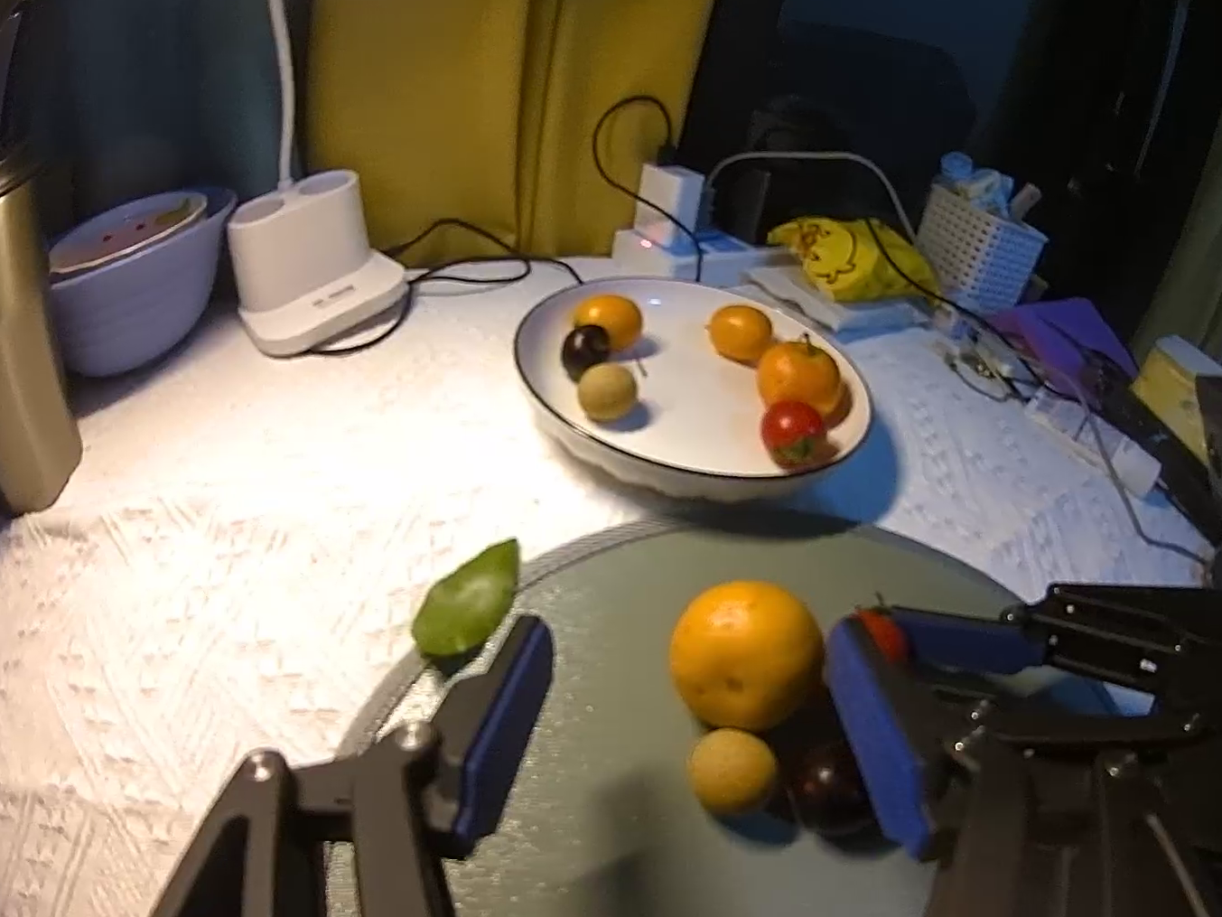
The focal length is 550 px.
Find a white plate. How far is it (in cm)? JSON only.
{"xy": [692, 435], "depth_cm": 25.4}
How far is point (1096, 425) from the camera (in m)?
0.334
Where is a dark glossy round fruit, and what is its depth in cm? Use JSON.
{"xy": [587, 345], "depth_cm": 25.0}
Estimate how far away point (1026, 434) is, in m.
0.342
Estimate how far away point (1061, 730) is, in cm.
7.2
